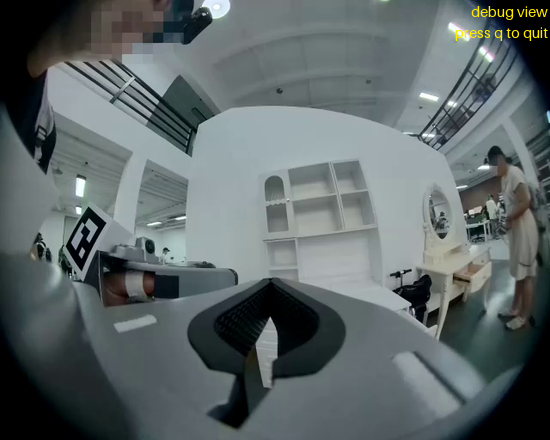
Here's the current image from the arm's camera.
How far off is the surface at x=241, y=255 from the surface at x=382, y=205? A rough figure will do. That's roughly 1.6m.
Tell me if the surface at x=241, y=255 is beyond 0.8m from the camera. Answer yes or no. Yes.
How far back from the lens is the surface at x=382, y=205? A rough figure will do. I'd estimate 1.1m.
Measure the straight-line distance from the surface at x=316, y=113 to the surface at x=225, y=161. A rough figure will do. Looks like 1.4m.
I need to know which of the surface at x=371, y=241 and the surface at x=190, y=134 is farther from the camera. The surface at x=190, y=134 is deeper.
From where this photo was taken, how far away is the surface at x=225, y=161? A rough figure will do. Maybe 1.7m.
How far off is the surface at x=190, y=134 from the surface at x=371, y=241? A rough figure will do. 3.4m or so.
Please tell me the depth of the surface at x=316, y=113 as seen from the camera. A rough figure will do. About 1.5m.
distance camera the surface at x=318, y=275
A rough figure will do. 1.2m or so.
